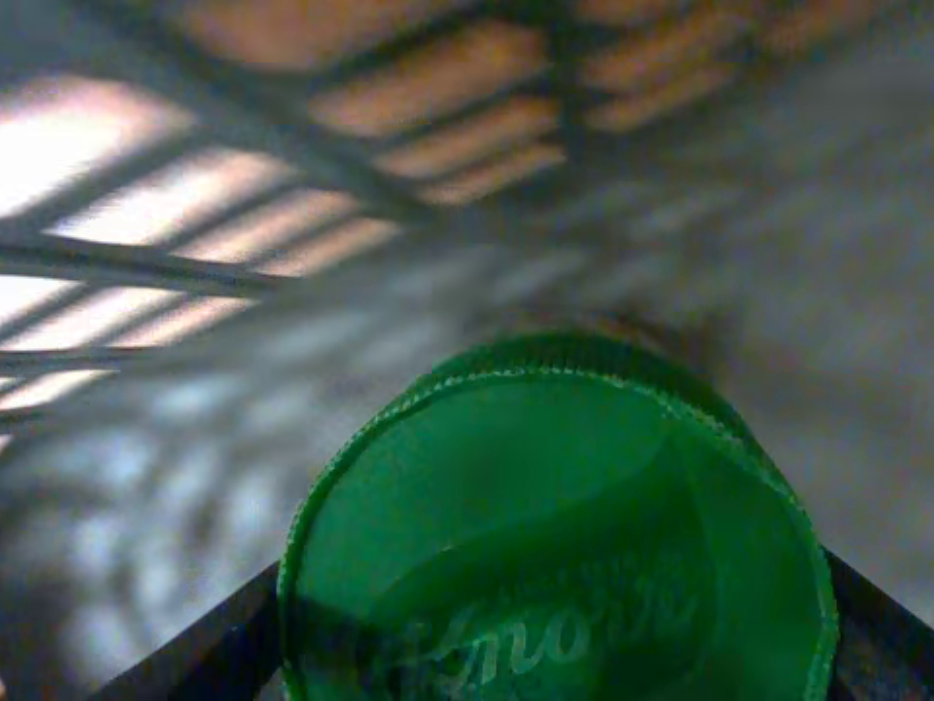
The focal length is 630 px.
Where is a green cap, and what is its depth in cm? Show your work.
Pixel: (553, 548)
Endpoints: (298, 516), (804, 516)
Apparent size = 804 - 298 = 506 px
Actual size ≈ 5.8 cm
Distance = focal length * actual size / apparent size = 630 * 5.8 / 506 = 7.2 cm
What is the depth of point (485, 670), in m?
0.072
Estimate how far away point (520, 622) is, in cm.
7.3
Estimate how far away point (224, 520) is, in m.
0.163
